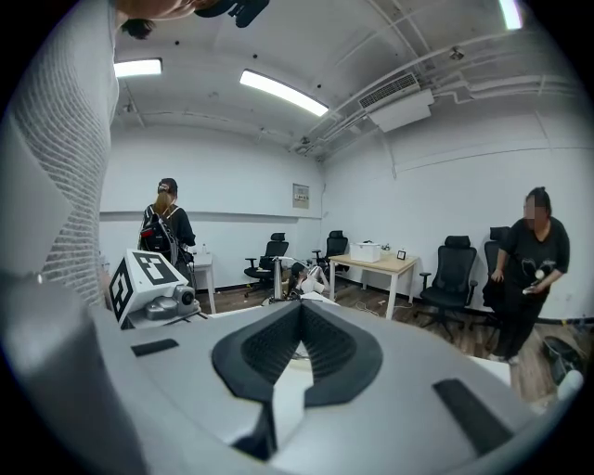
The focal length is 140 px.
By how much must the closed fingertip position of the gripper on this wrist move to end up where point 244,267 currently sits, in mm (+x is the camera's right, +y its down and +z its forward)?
(-1060, 585, 2429)

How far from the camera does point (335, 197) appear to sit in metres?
3.108

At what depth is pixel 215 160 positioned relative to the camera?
2124mm

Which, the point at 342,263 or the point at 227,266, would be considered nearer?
the point at 342,263

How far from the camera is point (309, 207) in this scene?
10.660 feet

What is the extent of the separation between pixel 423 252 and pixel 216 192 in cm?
344.7

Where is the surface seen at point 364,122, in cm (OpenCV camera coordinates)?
(128.4, -224.5, 223.8)

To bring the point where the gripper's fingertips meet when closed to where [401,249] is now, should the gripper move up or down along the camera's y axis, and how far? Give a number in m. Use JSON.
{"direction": "down", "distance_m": 0.182}

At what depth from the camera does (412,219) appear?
1.792 m

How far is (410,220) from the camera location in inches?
71.49

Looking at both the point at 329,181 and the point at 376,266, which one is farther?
the point at 329,181

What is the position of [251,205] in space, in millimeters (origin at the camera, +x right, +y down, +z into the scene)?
(-914, -545, 2538)

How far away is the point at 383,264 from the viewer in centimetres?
139.9

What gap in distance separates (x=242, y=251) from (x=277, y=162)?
1959 millimetres

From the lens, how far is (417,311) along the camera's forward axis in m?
1.406

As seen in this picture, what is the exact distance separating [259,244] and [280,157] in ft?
6.300

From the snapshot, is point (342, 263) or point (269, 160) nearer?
point (342, 263)

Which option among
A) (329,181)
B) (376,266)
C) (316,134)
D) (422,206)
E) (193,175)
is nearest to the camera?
(376,266)

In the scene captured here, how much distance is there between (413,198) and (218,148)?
3.400 metres

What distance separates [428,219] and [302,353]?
7.492ft

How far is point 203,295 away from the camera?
201.6 centimetres

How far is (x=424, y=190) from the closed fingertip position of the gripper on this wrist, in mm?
2464

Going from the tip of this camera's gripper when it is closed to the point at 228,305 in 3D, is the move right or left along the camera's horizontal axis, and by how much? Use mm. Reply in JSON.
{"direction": "left", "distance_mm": 1064}

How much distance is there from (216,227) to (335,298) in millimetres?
2353

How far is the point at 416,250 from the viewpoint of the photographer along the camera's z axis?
5.716 ft

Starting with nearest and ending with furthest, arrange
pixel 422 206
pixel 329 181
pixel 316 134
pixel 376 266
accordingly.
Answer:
pixel 376 266, pixel 422 206, pixel 316 134, pixel 329 181

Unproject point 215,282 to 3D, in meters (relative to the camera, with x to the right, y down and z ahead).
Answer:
(-1.527, 0.871, 2.235)
